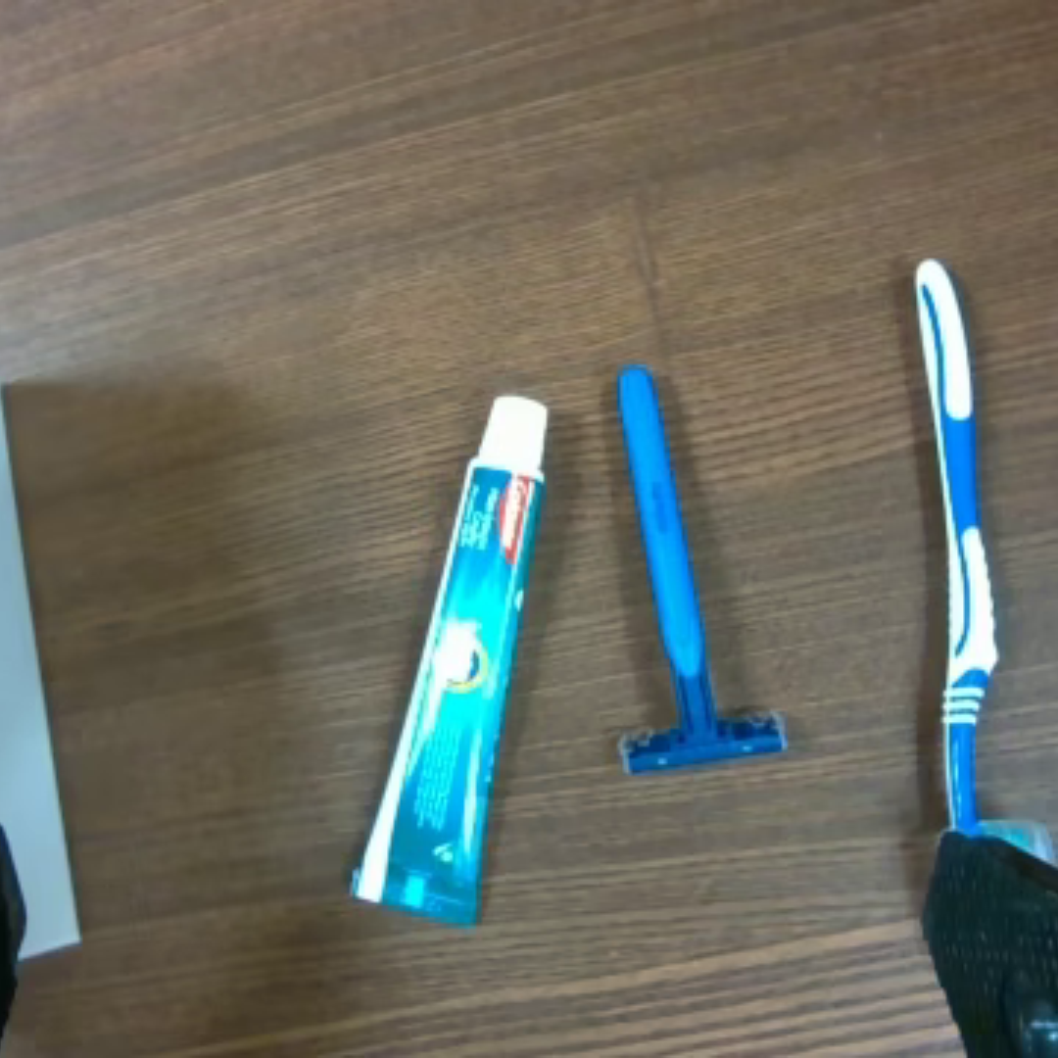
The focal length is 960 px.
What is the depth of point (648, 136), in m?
0.306
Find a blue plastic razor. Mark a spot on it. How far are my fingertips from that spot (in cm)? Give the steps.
Where the fingertips would meet: pixel (494, 876), depth ≈ 9.5 cm
Blue plastic razor: pixel (712, 739), depth ≈ 24.7 cm
Ahead = object depth - fingertip depth = 24.7 - 9.5 = 15.2 cm
Right of the fingertips ≈ 5.6 cm
Down from the fingertips ≈ 2.0 cm
Straight-line distance = √(ahead² + right² + down²) = √(15.2² + 5.6² + 2.0²) = 16.3 cm
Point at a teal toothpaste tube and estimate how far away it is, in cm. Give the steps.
Location: (418, 877)
Edge pixels: (414, 908), (491, 408)
Size in pixels = √((491 - 414)² + (908 - 408)²) = 506 px
True size ≈ 14.0 cm
Depth = focal length × true size / size in pixels = 960 × 14.0 / 506 = 26.6 cm
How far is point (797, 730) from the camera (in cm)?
25.6
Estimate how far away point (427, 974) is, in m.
0.258
